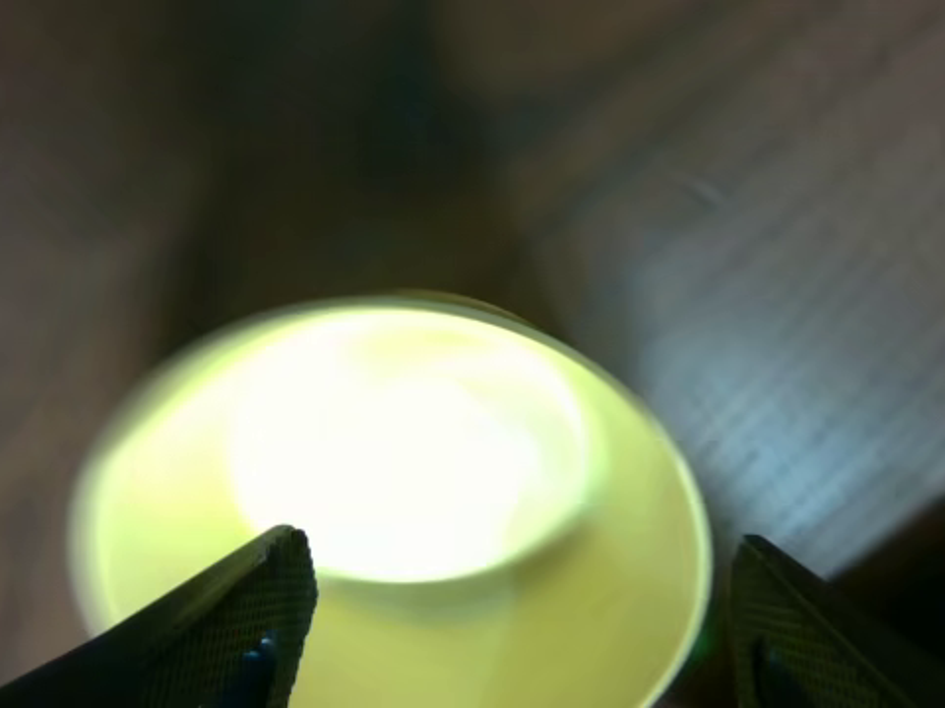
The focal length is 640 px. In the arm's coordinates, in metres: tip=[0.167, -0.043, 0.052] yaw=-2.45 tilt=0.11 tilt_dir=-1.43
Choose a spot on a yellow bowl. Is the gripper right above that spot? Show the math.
Yellow bowl: pixel (550, 616)
Spot straight below the gripper: (496, 401)
Gap right in the image ≈ 0.015 m
Gap up in the image ≈ -0.060 m
Image right, in the arm's axes = (cos(yaw), sin(yaw)) = (cos(-2.45), sin(-2.45)) = (-0.770, -0.638)
Image up, in the arm's axes = (-sin(yaw), cos(yaw)) = (0.638, -0.770)
Move = gap right · image right + gap up · image up = 0.015 · (-0.770, -0.638) + (-0.060) · (0.638, -0.770) = (-0.050, 0.037) m
Goal = tip + move = (0.167, -0.043) + (-0.050, 0.037) = (0.117, -0.006) m
Distance to move = √((-0.050)² + 0.037²) = 0.062 m
Lined up (within 0.02 m)? 0.062 ≥ 0.02, so no
